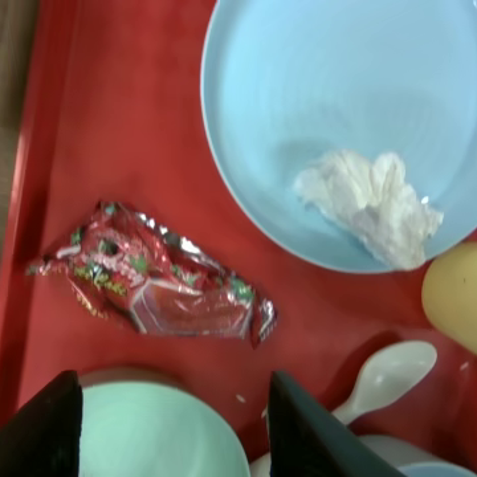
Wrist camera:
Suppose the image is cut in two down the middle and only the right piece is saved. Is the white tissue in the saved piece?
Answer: yes
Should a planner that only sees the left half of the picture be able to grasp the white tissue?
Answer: no
